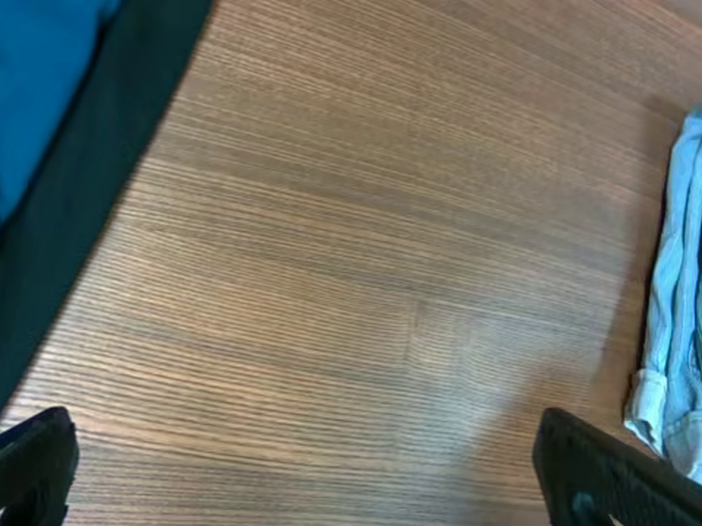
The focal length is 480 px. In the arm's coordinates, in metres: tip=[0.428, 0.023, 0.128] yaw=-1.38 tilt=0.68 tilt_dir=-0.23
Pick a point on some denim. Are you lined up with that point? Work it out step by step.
Denim: at (699, 415)
Spot straight below the gripper: (214, 375)
Gap right in the image ≈ 0.295 m
Gap up in the image ≈ -0.027 m
Image right, in the arm's axes = (cos(yaw), sin(yaw)) = (cos(-1.38), sin(-1.38)) = (0.190, -0.982)
Image up, in the arm's axes = (-sin(yaw), cos(yaw)) = (0.982, 0.190)
Move = gap right · image right + gap up · image up = 0.295 · (0.190, -0.982) + (-0.027) · (0.982, 0.190) = (0.030, -0.295) m
New position = tip + move = (0.428, 0.023) + (0.030, -0.295) = (0.458, -0.272) m
Length of the move = √(0.030² + (-0.295)²) = 0.297 m
Lined up (within 0.02 m)? 0.297 ≥ 0.02, so no
